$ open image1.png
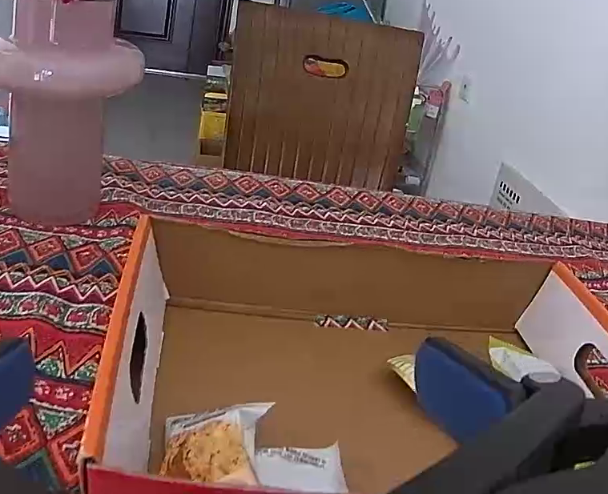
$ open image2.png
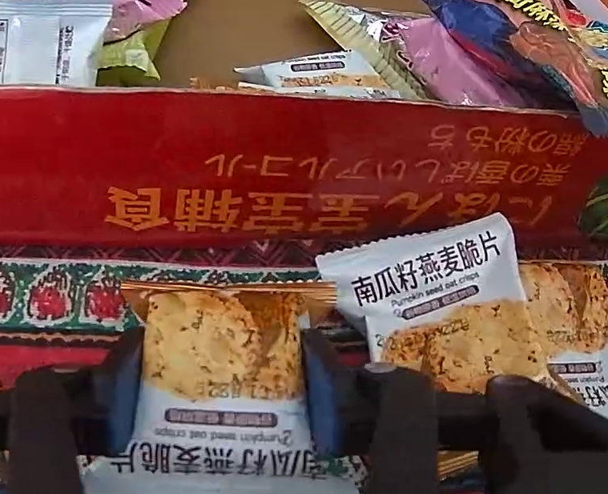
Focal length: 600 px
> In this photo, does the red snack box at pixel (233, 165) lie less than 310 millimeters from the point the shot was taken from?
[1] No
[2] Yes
[2] Yes
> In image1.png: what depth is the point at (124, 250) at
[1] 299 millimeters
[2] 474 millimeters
[2] 474 millimeters
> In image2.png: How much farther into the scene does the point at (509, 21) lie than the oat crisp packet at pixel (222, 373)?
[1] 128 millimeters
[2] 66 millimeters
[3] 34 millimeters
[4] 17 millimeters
[2] 66 millimeters
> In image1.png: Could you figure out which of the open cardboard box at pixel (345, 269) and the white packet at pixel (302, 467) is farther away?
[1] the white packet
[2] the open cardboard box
[2] the open cardboard box
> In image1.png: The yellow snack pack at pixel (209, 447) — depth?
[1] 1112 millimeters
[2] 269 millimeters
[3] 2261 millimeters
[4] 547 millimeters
[2] 269 millimeters
